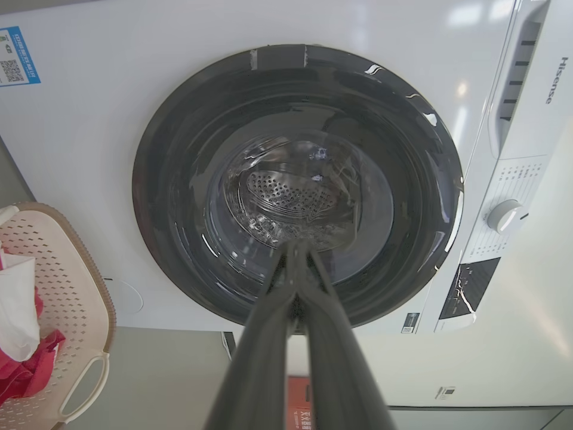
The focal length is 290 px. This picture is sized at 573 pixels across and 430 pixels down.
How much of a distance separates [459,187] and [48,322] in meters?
0.67

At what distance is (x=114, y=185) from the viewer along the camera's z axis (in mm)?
467

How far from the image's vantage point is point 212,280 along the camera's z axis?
0.52 m

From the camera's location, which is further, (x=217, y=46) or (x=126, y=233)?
(x=126, y=233)

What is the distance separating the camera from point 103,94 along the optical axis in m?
0.39

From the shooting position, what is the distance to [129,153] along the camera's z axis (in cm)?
43.6

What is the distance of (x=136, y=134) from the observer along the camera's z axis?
41.9cm

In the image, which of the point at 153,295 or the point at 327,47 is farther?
the point at 153,295

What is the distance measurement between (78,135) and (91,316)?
288 millimetres

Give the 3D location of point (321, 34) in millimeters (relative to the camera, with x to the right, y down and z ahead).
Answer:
(40, -210, 329)

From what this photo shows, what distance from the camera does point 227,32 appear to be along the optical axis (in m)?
0.34

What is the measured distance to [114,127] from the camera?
41.6 centimetres

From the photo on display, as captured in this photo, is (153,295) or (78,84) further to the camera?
(153,295)

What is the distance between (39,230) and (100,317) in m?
0.17

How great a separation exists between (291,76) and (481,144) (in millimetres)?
274

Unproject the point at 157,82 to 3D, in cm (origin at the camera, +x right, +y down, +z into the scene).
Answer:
(-16.8, -17.2, 37.7)

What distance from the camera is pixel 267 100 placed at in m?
0.36

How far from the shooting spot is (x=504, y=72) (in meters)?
0.33

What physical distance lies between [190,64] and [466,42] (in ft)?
1.09

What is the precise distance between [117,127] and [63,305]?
301mm

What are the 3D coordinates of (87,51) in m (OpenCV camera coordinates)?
(-0.253, -0.209, 0.364)
